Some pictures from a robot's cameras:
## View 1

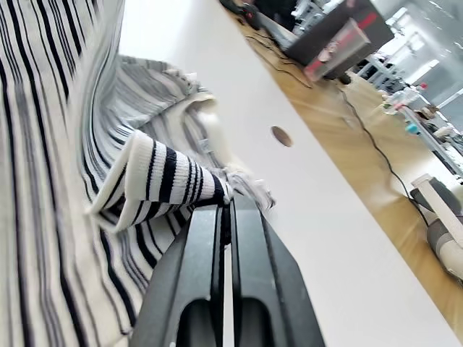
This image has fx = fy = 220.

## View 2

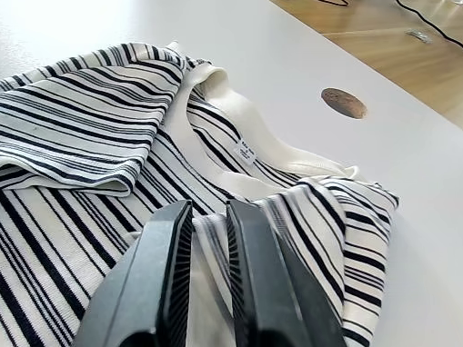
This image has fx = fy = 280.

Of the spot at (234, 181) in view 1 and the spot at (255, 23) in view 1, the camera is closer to the spot at (234, 181) in view 1.
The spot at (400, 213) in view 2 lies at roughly 20.6cm from the camera.
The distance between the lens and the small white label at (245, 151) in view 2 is 19.2cm.
